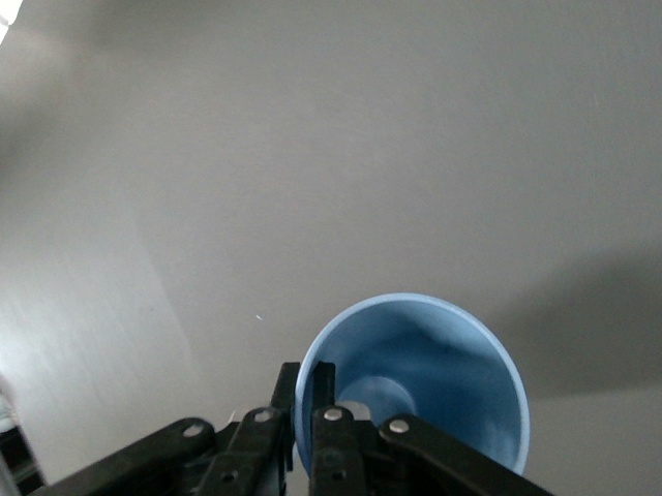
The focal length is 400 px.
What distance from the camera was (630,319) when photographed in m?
0.244

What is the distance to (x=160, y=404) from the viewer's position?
0.570 meters

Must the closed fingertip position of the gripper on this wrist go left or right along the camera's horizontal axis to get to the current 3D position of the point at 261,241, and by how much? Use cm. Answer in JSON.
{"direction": "left", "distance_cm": 6.0}

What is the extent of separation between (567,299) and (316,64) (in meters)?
0.249

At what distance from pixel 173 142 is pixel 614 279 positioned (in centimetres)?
40.5

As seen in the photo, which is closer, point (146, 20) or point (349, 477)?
point (349, 477)

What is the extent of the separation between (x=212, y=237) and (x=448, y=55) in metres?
0.284

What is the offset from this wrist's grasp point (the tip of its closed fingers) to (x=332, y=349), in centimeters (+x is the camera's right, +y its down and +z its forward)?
(1.0, -2.1, 0.7)

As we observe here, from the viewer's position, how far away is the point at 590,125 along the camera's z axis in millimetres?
231

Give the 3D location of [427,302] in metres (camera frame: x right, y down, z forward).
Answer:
(0.038, 0.020, 0.164)

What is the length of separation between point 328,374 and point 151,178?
1.268ft

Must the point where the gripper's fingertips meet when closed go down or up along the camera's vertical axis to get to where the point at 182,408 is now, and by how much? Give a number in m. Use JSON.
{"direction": "down", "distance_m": 0.150}

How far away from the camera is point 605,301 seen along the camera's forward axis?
24.9cm

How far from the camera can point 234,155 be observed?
0.379m

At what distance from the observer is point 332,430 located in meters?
0.111

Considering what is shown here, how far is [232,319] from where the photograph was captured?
0.440m

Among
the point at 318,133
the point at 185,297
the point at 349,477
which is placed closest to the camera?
the point at 349,477

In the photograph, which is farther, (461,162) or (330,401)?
(461,162)

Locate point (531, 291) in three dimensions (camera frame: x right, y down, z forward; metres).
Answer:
(0.134, 0.027, 0.271)

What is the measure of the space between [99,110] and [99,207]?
4.94 inches

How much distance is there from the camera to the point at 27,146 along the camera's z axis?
22.97 inches

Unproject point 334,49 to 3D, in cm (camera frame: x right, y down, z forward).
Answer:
(0.0, -15.4, 30.1)

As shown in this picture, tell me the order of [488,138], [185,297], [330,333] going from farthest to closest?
[185,297] > [488,138] > [330,333]

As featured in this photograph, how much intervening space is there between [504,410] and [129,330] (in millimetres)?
542

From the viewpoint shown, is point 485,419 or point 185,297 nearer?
point 485,419

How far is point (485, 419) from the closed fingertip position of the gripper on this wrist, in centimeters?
7.4

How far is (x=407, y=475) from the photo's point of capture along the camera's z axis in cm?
10.7
